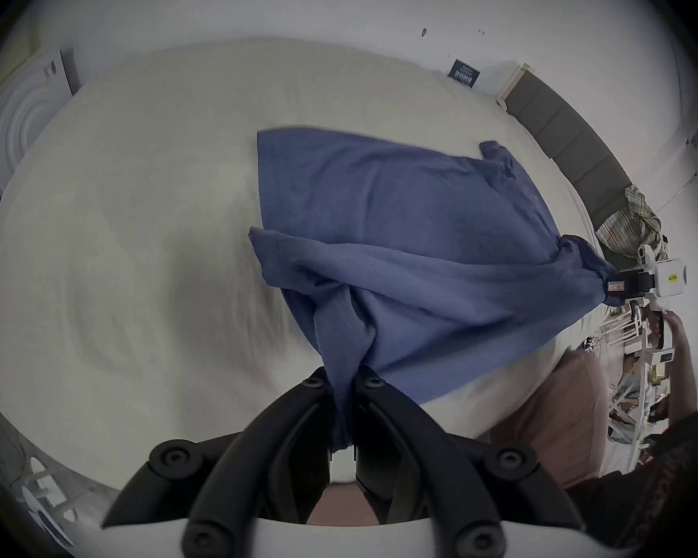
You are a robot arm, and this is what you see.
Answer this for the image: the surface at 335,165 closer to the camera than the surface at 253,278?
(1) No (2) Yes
1
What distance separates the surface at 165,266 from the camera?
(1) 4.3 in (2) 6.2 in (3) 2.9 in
2
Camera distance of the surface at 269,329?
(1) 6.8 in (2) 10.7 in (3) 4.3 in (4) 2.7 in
1
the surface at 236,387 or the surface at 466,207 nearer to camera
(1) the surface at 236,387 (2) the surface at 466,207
1
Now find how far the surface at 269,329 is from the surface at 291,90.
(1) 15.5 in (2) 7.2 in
1
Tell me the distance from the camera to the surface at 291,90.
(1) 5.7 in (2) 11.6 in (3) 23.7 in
2
